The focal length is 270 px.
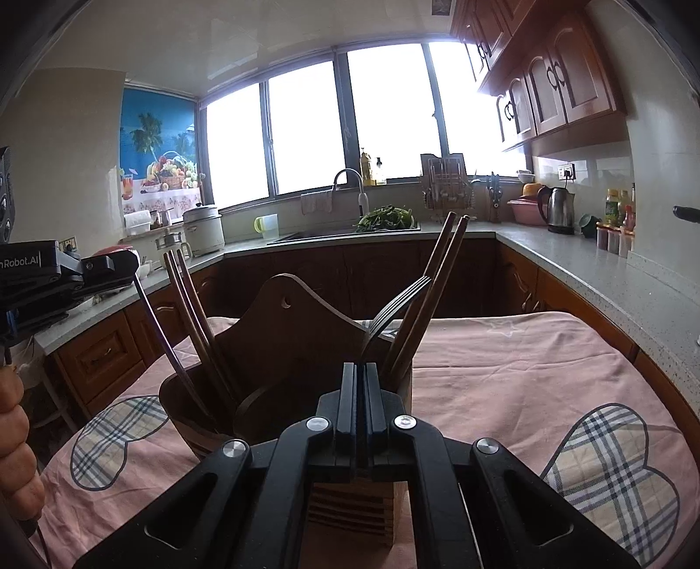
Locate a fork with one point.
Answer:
(394, 307)

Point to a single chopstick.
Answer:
(161,334)

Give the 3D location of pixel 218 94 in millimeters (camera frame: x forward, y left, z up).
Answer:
(1656, 1233, 1853)

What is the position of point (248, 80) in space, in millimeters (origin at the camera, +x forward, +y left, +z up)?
(1586, 913, 1868)

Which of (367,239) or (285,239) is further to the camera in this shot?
(285,239)

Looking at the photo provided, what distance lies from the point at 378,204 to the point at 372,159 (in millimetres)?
322

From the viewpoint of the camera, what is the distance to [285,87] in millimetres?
1637

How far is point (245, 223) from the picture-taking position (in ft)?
6.29

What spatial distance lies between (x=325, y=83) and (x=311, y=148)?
0.57 metres

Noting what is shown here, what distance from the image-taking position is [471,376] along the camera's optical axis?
310 mm

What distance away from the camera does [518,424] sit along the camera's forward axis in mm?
221

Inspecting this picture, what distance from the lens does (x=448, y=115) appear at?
151.5 cm

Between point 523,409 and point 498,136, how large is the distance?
1.81 meters

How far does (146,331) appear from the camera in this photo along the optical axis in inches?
34.72

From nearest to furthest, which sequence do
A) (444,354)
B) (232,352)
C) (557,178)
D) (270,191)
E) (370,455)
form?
(370,455)
(232,352)
(444,354)
(557,178)
(270,191)

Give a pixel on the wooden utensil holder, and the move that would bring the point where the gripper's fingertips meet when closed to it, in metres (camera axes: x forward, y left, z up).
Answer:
[280,333], offset (0.029, 0.047, 0.016)

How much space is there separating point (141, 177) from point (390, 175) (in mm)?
1824

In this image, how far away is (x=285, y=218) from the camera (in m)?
1.82

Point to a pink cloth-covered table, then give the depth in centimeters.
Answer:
[525,372], 29.2 centimeters

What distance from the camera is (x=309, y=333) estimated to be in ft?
0.50

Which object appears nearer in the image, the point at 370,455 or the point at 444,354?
the point at 370,455
